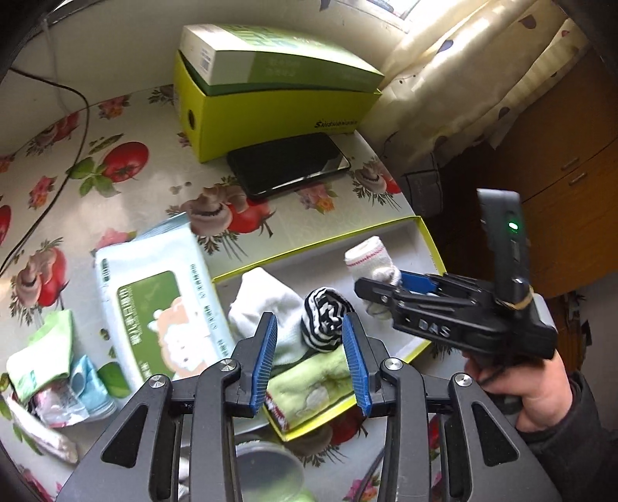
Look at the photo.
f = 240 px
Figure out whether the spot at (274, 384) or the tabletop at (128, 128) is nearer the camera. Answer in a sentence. The closer one is the spot at (274, 384).
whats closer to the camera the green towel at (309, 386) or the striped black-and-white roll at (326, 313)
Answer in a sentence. It looks like the green towel is nearer.
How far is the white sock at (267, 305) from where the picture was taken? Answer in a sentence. That's 17.9 centimetres.
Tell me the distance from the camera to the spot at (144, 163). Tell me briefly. Depth: 21.9 centimetres.
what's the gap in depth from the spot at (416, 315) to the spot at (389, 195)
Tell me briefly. Close to 20.8 centimetres.
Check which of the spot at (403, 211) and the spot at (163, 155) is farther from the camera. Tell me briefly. Looks like the spot at (403, 211).
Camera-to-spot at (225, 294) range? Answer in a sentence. Its depth is about 19.0 centimetres.
